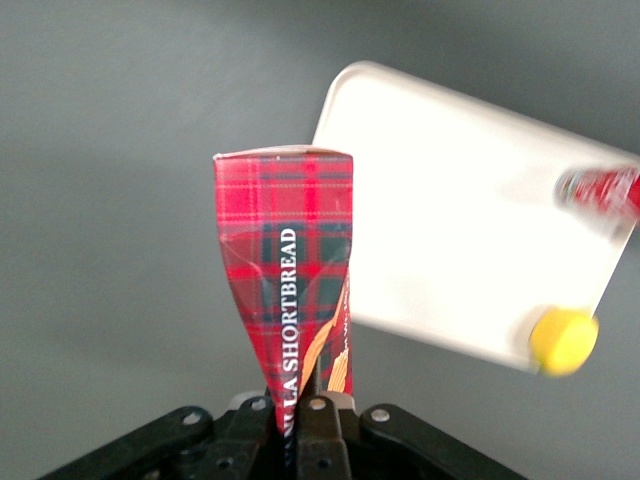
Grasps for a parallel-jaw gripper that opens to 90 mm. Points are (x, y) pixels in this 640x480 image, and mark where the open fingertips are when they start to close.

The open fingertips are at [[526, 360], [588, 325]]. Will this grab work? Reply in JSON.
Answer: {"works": true}

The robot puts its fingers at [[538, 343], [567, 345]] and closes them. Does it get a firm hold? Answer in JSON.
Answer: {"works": false, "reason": "too_narrow"}

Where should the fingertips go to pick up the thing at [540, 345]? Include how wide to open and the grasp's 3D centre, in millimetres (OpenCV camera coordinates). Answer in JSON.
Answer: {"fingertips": [[534, 366], [580, 306]], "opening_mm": 90, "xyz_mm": [282, 110, 463]}

